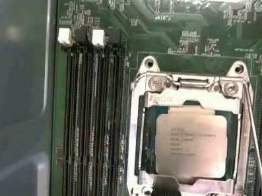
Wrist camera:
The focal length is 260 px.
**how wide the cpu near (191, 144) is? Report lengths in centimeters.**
About 4.4 cm across.

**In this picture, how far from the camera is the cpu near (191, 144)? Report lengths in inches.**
That's 6.4 in.

